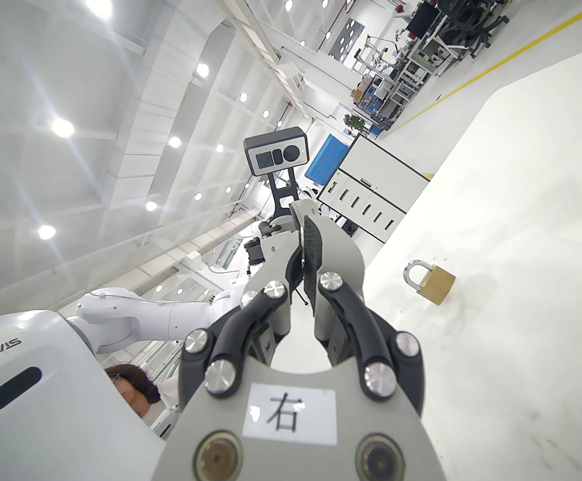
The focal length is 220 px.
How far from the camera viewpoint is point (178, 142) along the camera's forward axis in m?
3.56

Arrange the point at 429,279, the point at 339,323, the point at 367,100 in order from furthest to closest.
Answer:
the point at 367,100 → the point at 429,279 → the point at 339,323

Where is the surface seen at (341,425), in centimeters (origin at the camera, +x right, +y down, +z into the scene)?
(1.2, 4.7, 5.0)

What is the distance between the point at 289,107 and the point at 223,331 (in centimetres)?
672.3

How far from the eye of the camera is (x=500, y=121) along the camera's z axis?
345 millimetres

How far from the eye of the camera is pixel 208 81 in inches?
133.70

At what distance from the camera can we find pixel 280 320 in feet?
0.28

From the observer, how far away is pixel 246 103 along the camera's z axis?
14.995 feet

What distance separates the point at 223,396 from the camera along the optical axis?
54 mm

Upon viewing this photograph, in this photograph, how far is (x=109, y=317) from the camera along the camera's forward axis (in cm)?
44.4

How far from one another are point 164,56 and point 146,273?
3.70m

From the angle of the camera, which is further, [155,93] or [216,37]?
[216,37]

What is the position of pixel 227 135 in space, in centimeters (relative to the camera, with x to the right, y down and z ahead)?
(-137.3, -199.8, 463.9)

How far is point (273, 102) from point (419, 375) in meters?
6.31

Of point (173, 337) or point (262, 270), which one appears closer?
point (262, 270)

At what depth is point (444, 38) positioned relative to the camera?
2.82 metres

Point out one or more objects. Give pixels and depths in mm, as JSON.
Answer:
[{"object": "brass padlock", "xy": [436, 282], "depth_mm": 273}]

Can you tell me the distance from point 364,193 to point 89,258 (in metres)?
4.15
